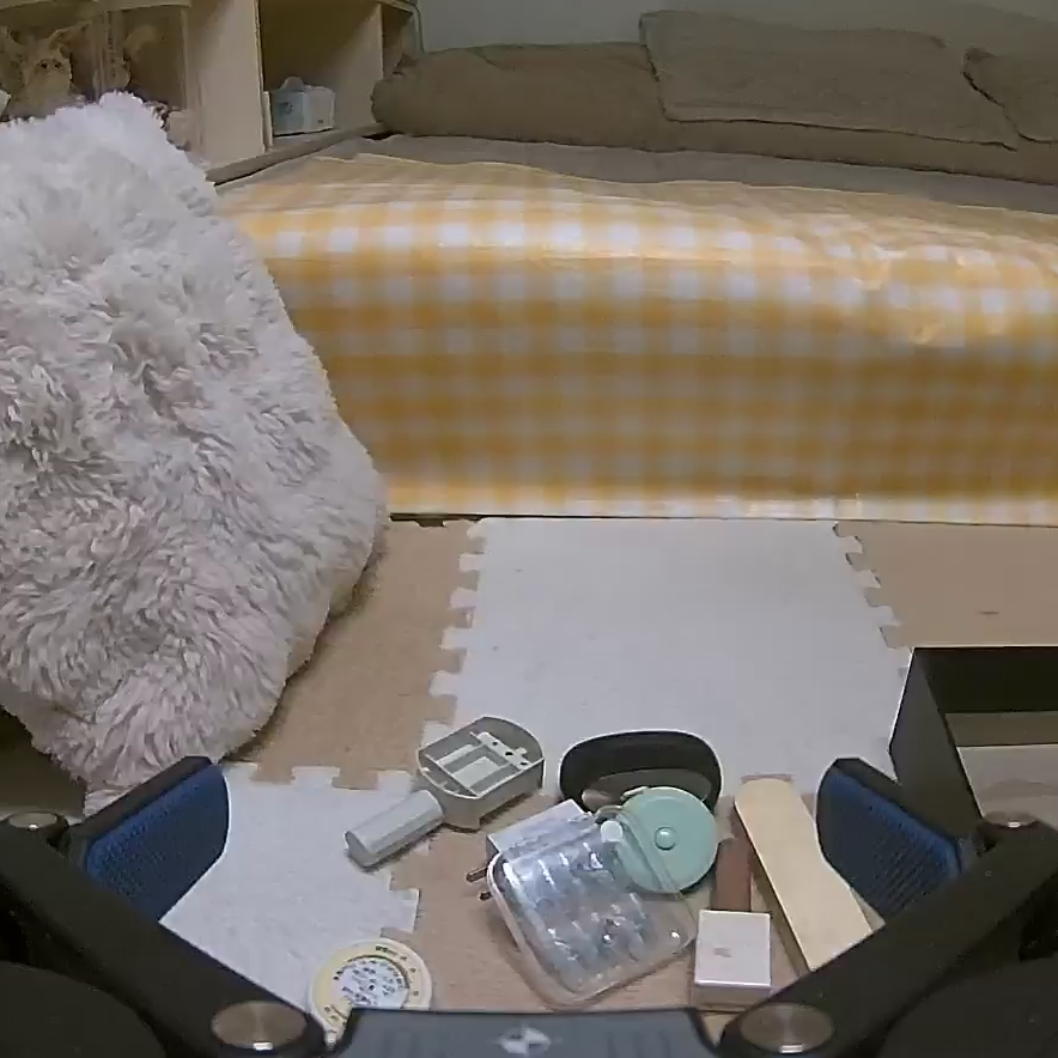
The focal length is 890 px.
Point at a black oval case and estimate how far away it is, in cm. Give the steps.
Location: (642, 766)
Edges: (559, 771), (720, 770)
Size in the image = sqrt((720 - 559)**2 + (771 - 770)**2) = 161 px
Real size ~ 7.9 cm
Distance = focal length * real size / size in the image = 890 * 7.9 / 161 = 43.7 cm
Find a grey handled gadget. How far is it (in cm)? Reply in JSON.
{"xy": [460, 774], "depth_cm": 43.9}
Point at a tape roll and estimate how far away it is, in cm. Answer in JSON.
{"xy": [372, 984], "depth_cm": 32.5}
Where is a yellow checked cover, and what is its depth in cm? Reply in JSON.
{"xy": [753, 329], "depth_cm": 58.4}
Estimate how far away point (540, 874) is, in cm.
37.2
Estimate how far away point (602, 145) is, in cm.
150.7
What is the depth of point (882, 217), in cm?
70.2
